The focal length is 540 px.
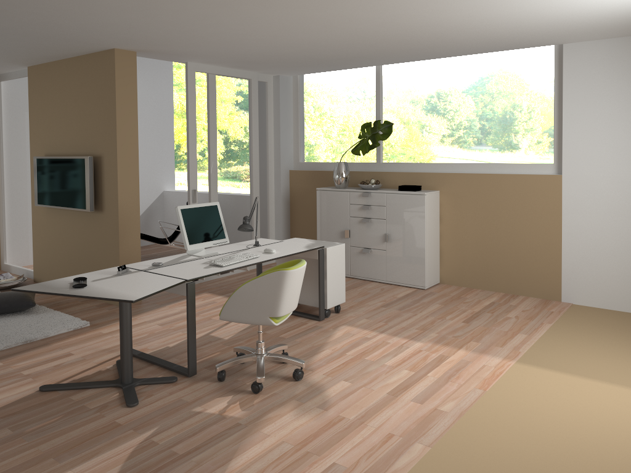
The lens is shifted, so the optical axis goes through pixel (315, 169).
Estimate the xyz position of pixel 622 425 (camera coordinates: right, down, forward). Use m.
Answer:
(1.74, 1.46, 3.09)

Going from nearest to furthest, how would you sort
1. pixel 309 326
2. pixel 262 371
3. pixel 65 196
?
pixel 262 371
pixel 309 326
pixel 65 196

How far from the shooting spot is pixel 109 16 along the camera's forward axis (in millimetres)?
4190

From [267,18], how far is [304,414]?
2.87 metres

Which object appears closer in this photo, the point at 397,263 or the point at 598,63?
the point at 598,63

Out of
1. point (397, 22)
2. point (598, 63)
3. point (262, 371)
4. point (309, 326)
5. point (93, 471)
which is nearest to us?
point (93, 471)

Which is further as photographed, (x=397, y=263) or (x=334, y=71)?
(x=334, y=71)

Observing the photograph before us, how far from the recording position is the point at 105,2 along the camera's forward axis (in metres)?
3.79

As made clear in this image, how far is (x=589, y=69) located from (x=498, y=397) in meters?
3.44

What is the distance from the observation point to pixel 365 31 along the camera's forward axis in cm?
480

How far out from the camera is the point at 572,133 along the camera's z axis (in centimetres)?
544

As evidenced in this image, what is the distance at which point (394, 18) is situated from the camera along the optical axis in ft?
14.2

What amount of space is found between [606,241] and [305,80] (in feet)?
14.0

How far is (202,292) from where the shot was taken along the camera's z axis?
6.09m

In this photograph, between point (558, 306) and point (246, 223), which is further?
point (558, 306)

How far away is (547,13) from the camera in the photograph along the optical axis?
423 centimetres

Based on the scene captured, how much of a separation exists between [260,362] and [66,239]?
3.52 meters

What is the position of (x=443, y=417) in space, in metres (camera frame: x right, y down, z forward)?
(0.75, 1.46, 3.19)

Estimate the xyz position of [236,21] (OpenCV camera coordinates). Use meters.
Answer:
(-0.64, -1.20, 4.39)

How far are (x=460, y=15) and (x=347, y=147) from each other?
318 cm

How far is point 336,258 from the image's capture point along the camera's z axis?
5.13 metres

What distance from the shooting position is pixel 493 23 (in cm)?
455

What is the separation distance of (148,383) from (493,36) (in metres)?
4.11
